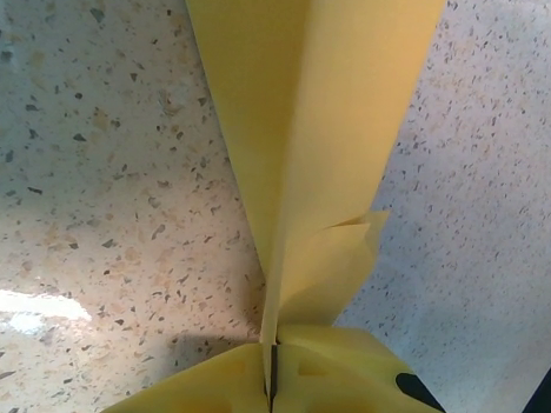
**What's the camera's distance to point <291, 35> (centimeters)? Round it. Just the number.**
10

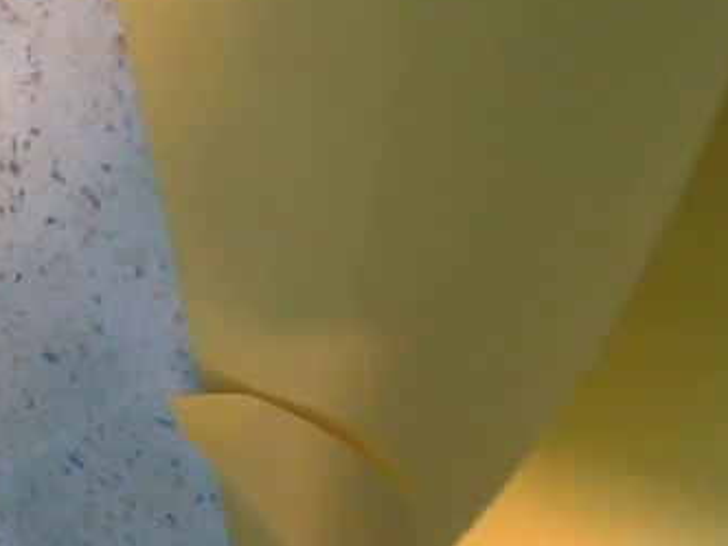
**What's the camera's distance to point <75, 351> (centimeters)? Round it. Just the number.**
17

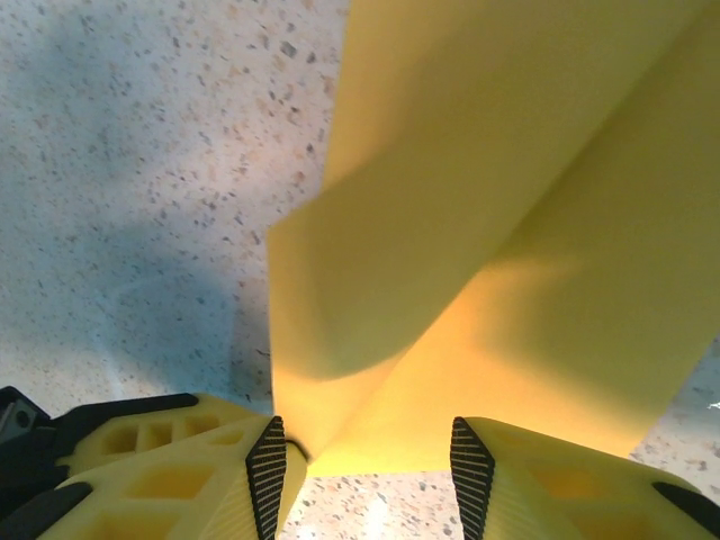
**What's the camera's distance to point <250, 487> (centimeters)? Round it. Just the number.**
7

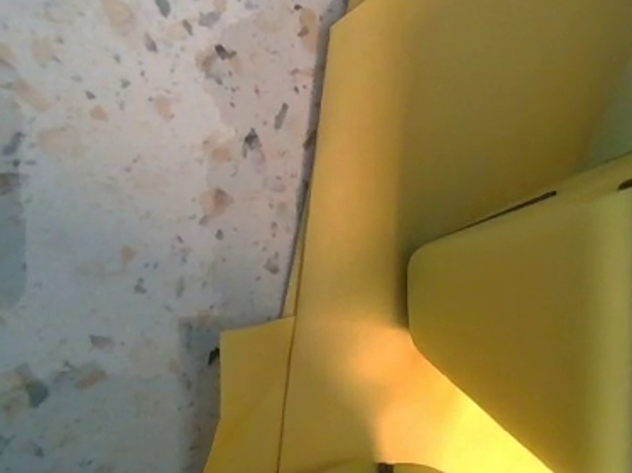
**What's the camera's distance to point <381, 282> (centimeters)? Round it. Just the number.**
9

